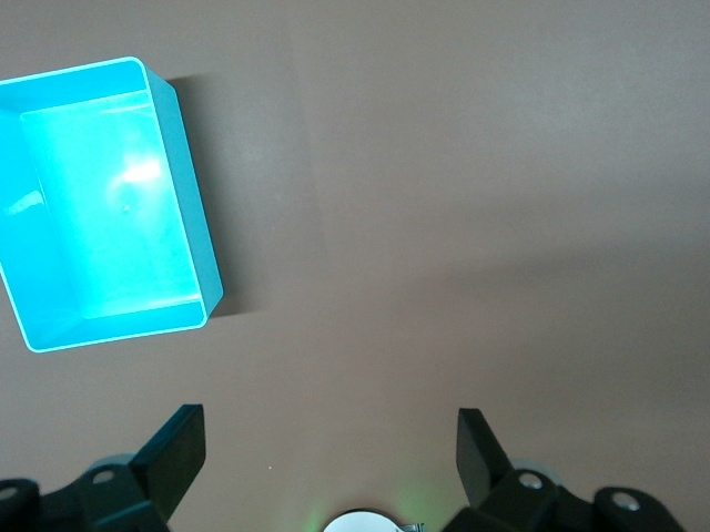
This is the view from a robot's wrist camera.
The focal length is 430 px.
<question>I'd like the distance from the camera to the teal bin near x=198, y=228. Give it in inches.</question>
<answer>about 23 inches</answer>
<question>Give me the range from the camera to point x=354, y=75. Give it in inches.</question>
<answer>about 22 inches</answer>
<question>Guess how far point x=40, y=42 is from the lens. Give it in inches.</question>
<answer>about 22 inches</answer>
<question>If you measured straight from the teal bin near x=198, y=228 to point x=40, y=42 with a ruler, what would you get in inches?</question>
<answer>about 12 inches</answer>
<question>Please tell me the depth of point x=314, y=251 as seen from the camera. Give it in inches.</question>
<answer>about 24 inches</answer>
